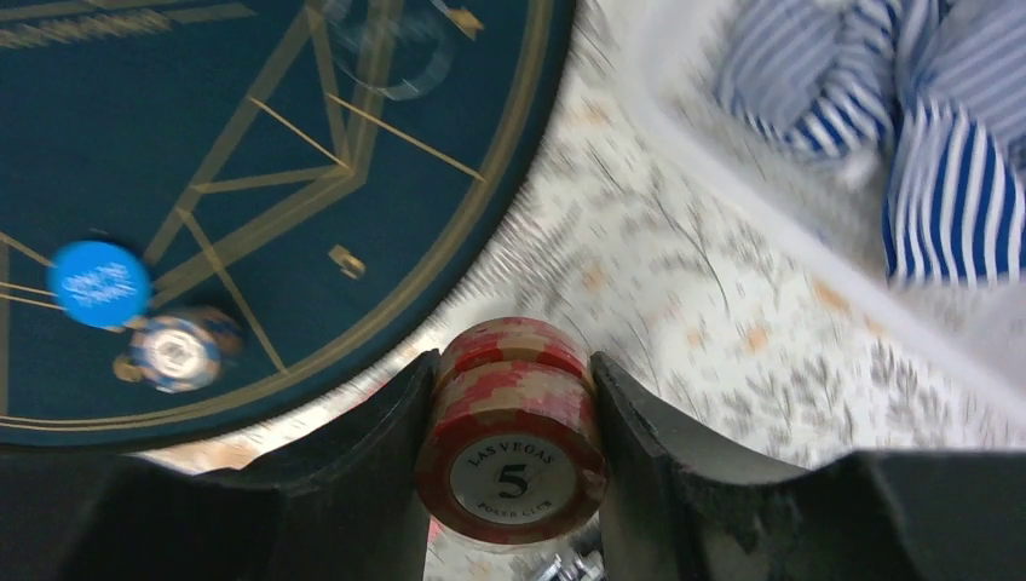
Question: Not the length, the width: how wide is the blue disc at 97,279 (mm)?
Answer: 54

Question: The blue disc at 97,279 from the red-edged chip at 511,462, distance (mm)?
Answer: 305

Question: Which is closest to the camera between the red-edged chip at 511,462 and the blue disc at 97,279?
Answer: red-edged chip

